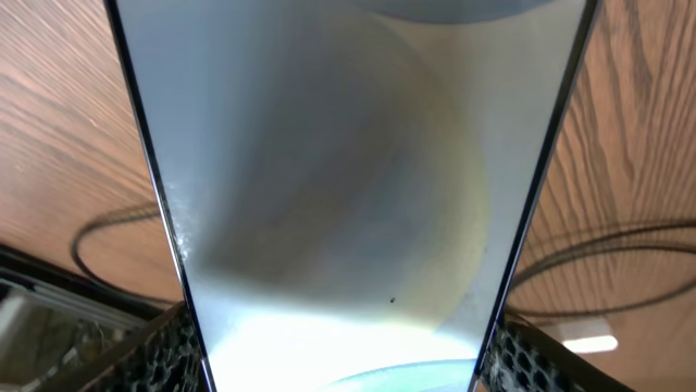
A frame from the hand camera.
Q: How far is the surface at x=159, y=350 from me, looking through this camera, in inches? Round it. Answer in JSON.
A: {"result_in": 3}
Q: What's the camera's distance to the surface at x=64, y=365, in inches? Round it. Answer in JSON.
A: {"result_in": 45}
Q: From where this photo was taken, how far away is the surface at x=431, y=343, in inches? Round it. Answer in JSON.
A: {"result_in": 3}
